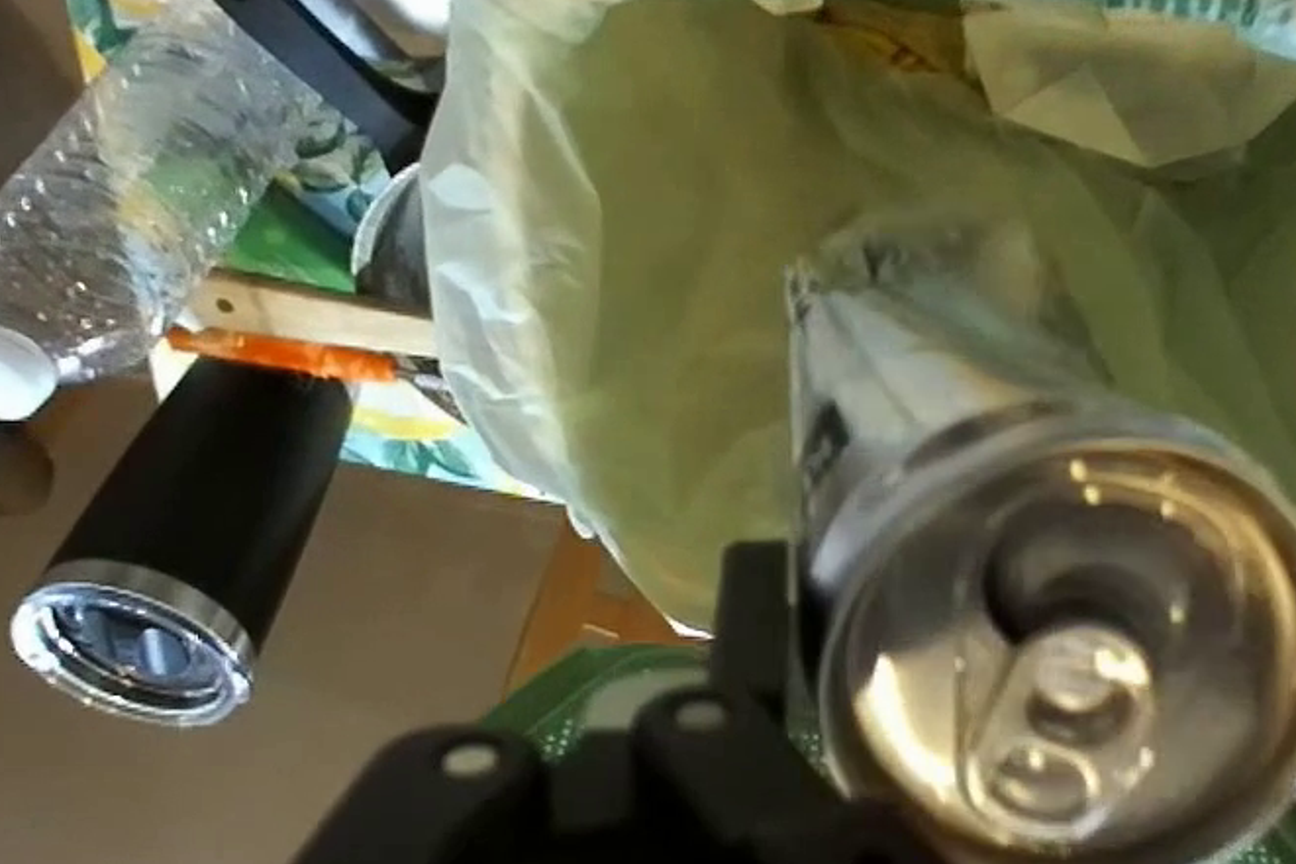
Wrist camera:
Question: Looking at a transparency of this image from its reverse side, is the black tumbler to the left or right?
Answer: right

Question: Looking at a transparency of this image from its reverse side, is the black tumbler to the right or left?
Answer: right

